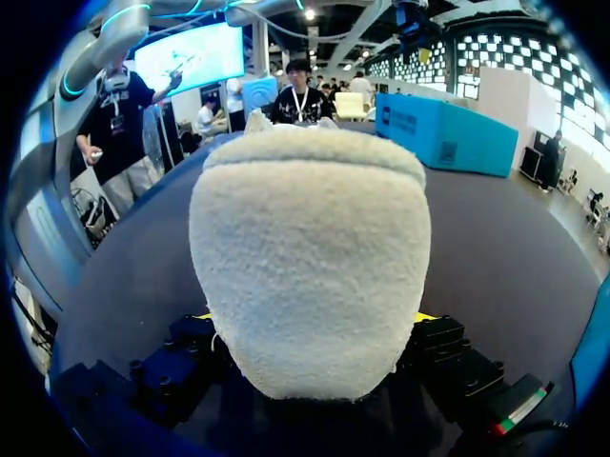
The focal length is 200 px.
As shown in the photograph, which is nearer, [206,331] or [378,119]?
[206,331]

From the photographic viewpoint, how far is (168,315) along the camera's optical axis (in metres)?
0.123

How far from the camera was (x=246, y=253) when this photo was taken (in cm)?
4.6

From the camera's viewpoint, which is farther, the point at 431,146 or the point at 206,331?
the point at 431,146

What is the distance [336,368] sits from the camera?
0.052m

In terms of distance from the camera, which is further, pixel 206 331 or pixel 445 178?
pixel 445 178

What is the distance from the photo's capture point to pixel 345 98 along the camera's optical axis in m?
2.456

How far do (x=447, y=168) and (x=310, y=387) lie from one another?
43.1 centimetres

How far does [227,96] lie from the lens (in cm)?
244.2

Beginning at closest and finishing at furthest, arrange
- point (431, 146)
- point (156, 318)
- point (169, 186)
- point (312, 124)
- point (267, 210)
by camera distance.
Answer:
1. point (267, 210)
2. point (156, 318)
3. point (431, 146)
4. point (169, 186)
5. point (312, 124)

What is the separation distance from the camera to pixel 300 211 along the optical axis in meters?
0.044

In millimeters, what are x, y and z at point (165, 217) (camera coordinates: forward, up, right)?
(242, 25, -236)

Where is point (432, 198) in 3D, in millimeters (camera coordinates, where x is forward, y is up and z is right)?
(249, 51, 161)

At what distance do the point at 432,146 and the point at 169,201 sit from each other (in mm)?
501

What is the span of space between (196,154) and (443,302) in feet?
2.322

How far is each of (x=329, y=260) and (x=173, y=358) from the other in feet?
0.230

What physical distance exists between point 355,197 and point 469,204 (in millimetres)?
296

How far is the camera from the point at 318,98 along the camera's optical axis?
51.77 inches

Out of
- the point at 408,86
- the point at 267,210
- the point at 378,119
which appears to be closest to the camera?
the point at 267,210

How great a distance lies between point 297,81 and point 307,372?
163.2 centimetres

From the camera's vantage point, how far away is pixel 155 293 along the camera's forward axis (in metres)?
0.139

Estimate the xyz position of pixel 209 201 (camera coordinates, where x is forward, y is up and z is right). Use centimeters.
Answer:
(4.5, 0.8, -2.8)

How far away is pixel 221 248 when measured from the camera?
0.047 metres
